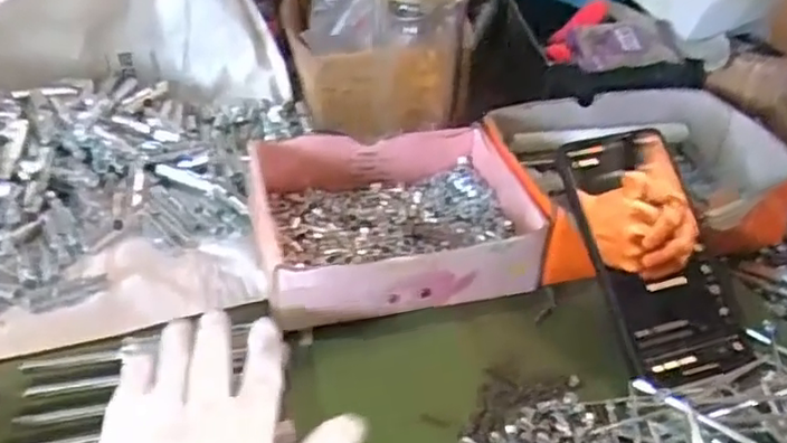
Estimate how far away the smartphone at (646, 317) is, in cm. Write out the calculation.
Opposite edges: (607, 136), (697, 381)
Physical size parallel to the image plane ≈ 16.2 cm
Apparent size = √((697 − 607)² + (381 − 136)²) = 261 px
Focal length ≈ 720 px
Distance = focal length × physical size ÷ apparent size = 720 × 16.2 ÷ 261 = 44.7 cm
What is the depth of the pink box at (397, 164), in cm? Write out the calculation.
Opposite edges: (259, 253), (538, 208)
Physical size parallel to the image plane ≈ 19.4 cm
Apparent size = √((538 − 259)² + (253 − 208)²) = 283 px
Distance = focal length × physical size ÷ apparent size = 720 × 19.4 ÷ 283 = 49.4 cm
